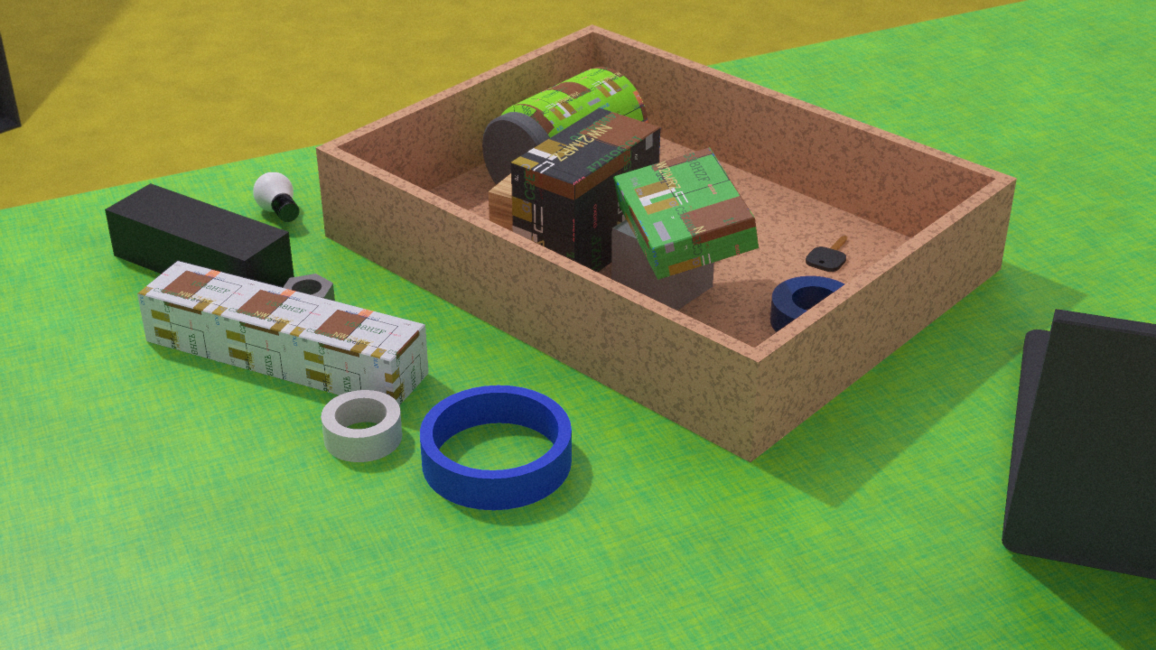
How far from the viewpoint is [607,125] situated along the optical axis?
44.57 inches

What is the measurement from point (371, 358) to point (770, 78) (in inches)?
22.60

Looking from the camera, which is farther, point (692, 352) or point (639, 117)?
point (639, 117)

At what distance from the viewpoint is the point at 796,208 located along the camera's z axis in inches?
47.44

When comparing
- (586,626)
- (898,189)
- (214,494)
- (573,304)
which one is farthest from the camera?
(898,189)

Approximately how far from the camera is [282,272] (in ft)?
3.650

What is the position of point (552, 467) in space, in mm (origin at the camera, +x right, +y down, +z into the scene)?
(-15, 84, 919)

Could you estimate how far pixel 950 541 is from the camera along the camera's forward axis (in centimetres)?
89.4

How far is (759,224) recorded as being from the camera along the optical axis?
3.886 ft

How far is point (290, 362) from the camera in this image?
39.87 inches

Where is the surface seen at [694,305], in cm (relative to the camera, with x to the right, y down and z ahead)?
(8.1, -1.4, 109.2)

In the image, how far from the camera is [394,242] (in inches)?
43.98

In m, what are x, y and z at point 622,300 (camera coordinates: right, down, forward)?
(0.028, -0.015, 0.971)

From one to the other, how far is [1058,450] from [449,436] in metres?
0.369

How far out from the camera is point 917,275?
3.384ft

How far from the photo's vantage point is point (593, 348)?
3.319 feet

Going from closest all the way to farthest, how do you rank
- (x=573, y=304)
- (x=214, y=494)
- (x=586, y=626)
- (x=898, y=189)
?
(x=586, y=626), (x=214, y=494), (x=573, y=304), (x=898, y=189)

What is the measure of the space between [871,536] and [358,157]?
1.597ft

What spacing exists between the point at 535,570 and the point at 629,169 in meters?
0.350

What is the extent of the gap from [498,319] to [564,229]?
0.257 feet

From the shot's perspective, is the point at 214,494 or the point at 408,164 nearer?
the point at 214,494

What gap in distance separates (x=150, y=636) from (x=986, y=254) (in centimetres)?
62.3

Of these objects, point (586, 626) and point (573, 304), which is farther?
point (573, 304)
